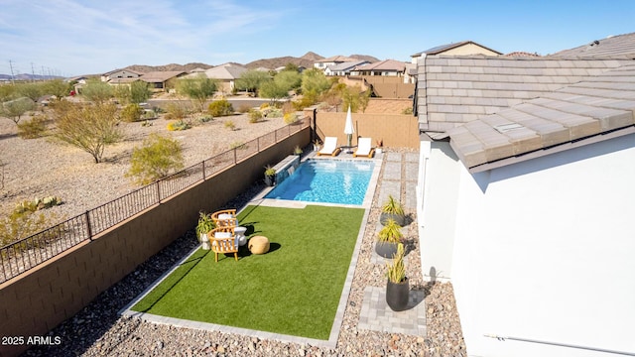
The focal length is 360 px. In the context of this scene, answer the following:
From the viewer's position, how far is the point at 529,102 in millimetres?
8297

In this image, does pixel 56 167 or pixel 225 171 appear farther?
pixel 56 167

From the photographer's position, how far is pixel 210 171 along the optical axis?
1670cm

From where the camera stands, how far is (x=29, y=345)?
6.96 metres

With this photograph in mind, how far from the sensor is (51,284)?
7.43 meters

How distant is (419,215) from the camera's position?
463 inches

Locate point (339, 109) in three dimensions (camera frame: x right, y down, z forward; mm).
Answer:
(2253, -6959, 36344)

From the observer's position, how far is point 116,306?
8.42 metres

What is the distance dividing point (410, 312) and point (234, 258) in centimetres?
532

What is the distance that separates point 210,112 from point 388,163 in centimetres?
2411

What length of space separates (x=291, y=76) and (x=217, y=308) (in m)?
60.2

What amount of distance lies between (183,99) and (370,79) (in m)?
31.3

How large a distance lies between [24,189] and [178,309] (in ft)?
38.7

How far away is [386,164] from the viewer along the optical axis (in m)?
21.3

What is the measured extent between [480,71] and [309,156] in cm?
1515

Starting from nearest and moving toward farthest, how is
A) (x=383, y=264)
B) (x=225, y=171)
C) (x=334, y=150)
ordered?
(x=383, y=264) → (x=225, y=171) → (x=334, y=150)

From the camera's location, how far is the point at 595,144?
5090mm

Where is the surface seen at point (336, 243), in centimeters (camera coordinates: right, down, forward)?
(62, 209, 1155)

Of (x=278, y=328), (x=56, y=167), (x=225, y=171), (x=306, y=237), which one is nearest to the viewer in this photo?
(x=278, y=328)

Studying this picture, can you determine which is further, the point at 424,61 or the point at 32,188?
the point at 32,188

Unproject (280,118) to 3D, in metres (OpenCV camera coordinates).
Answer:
(-3.72, -6.01, 36.03)

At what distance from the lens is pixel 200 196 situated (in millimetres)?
13047

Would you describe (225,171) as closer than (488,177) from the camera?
No
